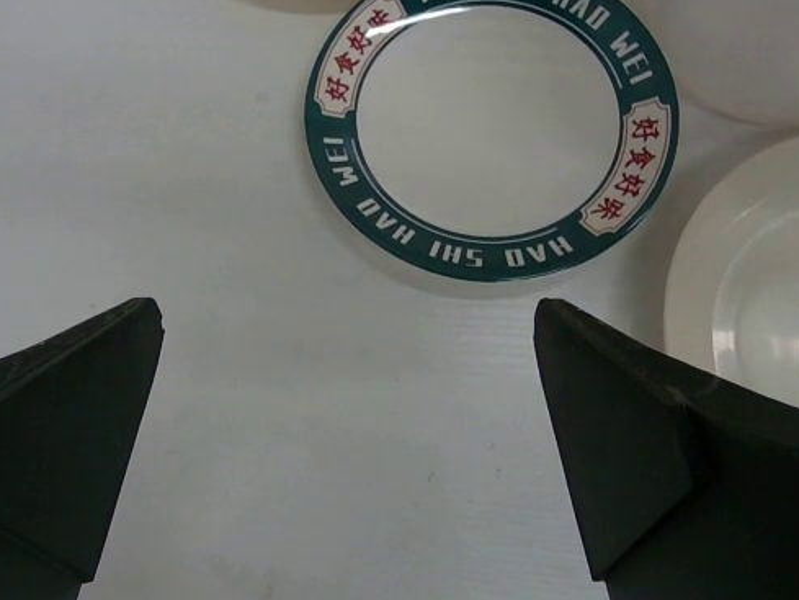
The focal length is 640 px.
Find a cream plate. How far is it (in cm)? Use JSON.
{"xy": [785, 273], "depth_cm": 28.8}
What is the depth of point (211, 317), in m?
0.305
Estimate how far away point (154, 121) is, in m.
0.342
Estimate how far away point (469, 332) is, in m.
0.294
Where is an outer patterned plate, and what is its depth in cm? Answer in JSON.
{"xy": [486, 69], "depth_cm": 33.5}
